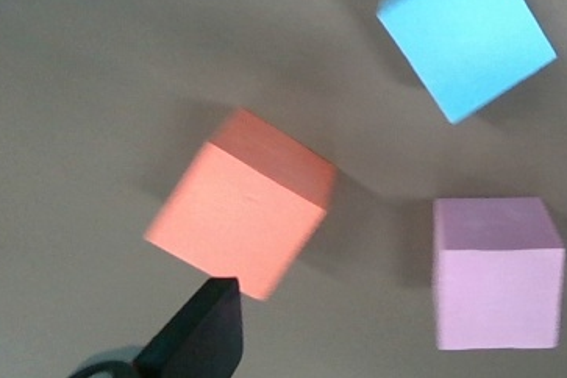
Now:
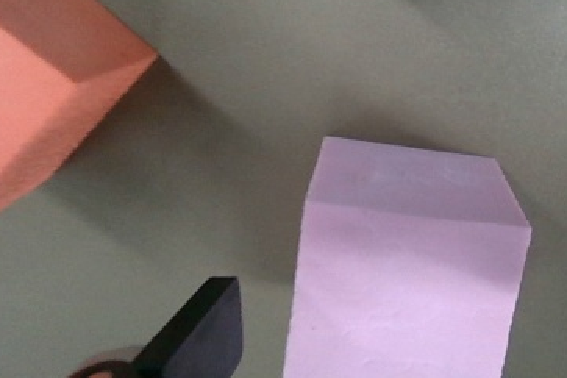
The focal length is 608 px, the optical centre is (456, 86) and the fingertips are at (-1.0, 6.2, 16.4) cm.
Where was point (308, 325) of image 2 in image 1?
[450, 312]
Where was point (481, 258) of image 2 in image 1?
[537, 269]
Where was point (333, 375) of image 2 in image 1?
[467, 336]
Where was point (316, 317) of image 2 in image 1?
[453, 308]
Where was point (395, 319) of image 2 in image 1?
[496, 304]
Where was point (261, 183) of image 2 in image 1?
[402, 230]
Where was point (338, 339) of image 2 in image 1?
[466, 318]
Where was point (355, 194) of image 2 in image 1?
[464, 240]
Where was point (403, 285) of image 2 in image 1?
[497, 287]
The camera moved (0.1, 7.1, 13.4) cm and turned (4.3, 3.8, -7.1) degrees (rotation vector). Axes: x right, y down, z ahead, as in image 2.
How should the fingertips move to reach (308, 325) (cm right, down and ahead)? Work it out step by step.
Match in image 1: (450, 312)
Lens distortion: small
With the camera's turn undone = (450, 312) rotated by (-4.3, -3.8, 7.1) degrees = (377, 361)
Parallax in x = 377 − 308 = 69 px
Pixels from centre = 377 − 456 = -79 px
Depth = (focal length × move right − pixels from centre × move ahead) / parallax = (608 × 0.1 − (-79) × 13.4) / 69 = (60.8 − (-1058.6)) / 69 = 1119.4 / 69 = 16.2 cm
Right of the camera = (x − centre x) × depth / focal length = (308 − 456) × 16.2 / 608 = -3.9 cm
Down from the camera = (y − centre y) × depth / focal length = (325 − 86) × 16.2 / 608 = 6.4 cm
Offset = (right, down, depth) − fingertips = (-3.9, 6.4, 16.2) − (-1.0, 6.2, 16.4) = (-2.9, 0.2, -0.2) cm
Would the fingertips close on that exact spot? maybe
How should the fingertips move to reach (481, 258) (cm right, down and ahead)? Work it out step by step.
Match in image 1: (537, 269)
Lens distortion: small
With the camera's turn undone = (537, 269) rotated by (-4.3, -3.8, 7.1) degrees = (471, 325)
Parallax in y = 325 − 258 = 67 px
Pixels from centre = 325 − 86 = 239 px
Depth = (focal length × move down − pixels from centre × move ahead) / parallax = (608 × 7.1 − 239 × 13.4) / 67 = (4316.8 − 3202.6) / 67 = 1114.2 / 67 = 16.6 cm
Right of the camera = (x − centre x) × depth / focal length = (481 − 456) × 16.6 / 608 = 0.7 cm
Down from the camera = (y − centre y) × depth / focal length = (258 − 86) × 16.6 / 608 = 4.7 cm
Offset = (right, down, depth) − fingertips = (0.7, 4.7, 16.6) − (-1.0, 6.2, 16.4) = (1.7, -1.5, 0.2) cm
Would the fingertips close on that exact spot? maybe
